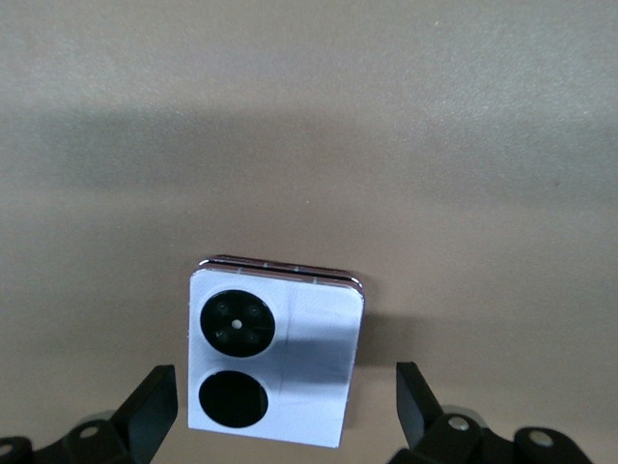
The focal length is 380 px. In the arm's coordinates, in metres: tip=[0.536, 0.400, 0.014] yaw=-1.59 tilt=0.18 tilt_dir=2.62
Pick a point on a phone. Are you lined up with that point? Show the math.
Phone: pixel (275, 353)
Spot straight below the gripper: (287, 368)
Gap right in the picture ≈ -0.005 m
Gap up in the picture ≈ 0.008 m
Picture right, in the arm's axes = (cos(yaw), sin(yaw)) = (cos(-1.59), sin(-1.59)) = (-0.019, -1.000)
Picture up, in the arm's axes = (-sin(yaw), cos(yaw)) = (1.000, -0.019)
Move = gap right · picture right + gap up · picture up = -0.005 · (-0.019, -1.000) + 0.008 · (1.000, -0.019) = (0.008, 0.005) m
Goal = tip + move = (0.536, 0.400) + (0.008, 0.005) = (0.544, 0.405) m
Length of the move = √(0.008² + 0.005²) = 0.009 m
Lined up (within 0.02 m)? 0.009 < 0.02, so yes
